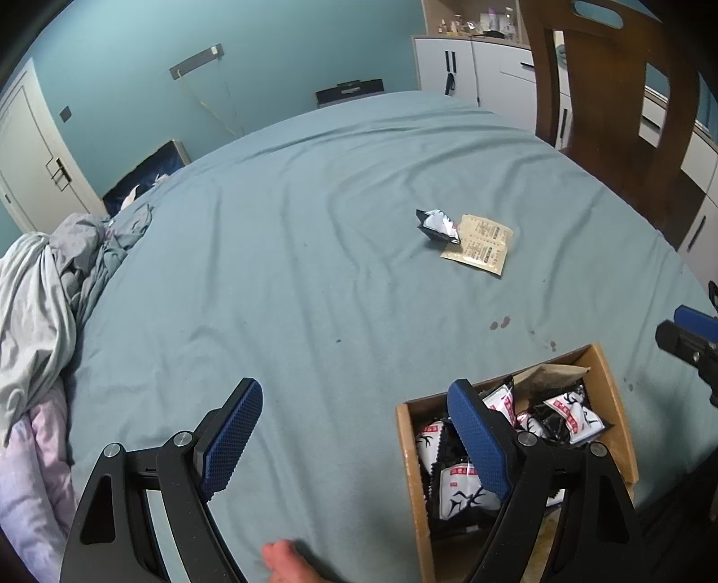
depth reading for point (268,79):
118.9 centimetres
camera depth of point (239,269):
37.1 centimetres
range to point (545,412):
16.6 centimetres
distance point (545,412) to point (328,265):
28.7 centimetres
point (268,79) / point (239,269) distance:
159.0 centimetres
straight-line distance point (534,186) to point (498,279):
24.3 centimetres
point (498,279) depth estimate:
29.2 centimetres
